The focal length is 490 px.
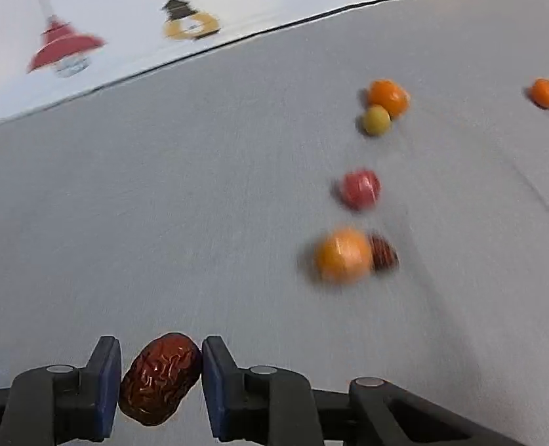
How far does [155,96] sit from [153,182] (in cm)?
10.3

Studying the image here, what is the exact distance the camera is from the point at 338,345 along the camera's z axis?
320 millimetres

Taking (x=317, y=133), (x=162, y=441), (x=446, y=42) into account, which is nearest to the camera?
(x=162, y=441)

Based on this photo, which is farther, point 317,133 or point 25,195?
point 317,133

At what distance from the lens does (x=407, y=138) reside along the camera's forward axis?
448 mm

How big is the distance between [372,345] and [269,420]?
0.254 m

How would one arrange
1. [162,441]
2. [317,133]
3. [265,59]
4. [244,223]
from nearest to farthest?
[162,441], [244,223], [317,133], [265,59]

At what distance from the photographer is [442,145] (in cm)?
45.0

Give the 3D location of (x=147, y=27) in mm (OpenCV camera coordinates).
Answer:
(-128, -210, 478)

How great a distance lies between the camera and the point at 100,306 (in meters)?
0.307

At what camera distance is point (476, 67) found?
1.787 feet

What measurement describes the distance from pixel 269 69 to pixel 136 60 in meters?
0.134

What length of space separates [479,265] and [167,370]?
1.045 ft

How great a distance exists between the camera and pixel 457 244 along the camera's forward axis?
38.3 centimetres

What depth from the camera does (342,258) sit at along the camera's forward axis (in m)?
0.333

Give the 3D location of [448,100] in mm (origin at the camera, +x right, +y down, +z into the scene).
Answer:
(192, -128, 493)

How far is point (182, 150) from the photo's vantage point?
0.397 m

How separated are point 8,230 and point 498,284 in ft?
1.269

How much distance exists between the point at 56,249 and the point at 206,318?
0.120 m

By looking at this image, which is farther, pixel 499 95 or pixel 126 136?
pixel 499 95

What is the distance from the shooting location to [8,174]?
1.164 feet

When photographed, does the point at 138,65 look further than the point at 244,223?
Yes

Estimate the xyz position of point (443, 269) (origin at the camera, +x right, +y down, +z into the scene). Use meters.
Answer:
(0.134, 0.035, 0.367)
